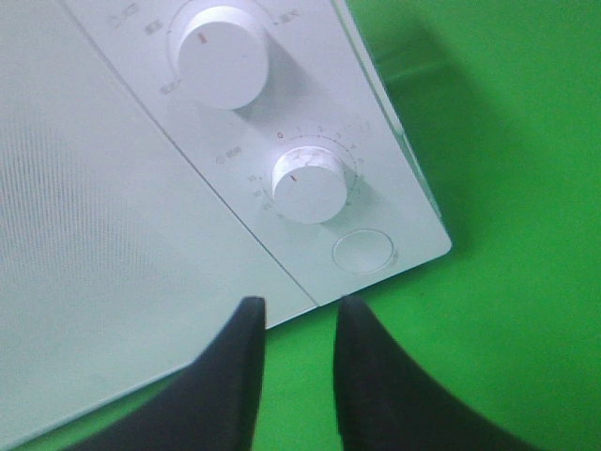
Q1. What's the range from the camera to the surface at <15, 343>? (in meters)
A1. The surface at <15, 343> sits about 0.300 m away.

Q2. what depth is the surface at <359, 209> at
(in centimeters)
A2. Roughly 24.4 cm from the viewpoint.

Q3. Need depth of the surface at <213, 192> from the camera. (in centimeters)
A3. Depth: 23.7 cm.

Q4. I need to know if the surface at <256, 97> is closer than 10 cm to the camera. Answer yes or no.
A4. No.

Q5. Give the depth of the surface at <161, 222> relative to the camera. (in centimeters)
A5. The depth is 25.0 cm.

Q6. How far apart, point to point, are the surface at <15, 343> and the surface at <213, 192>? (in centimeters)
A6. I'd say 17.7 cm.

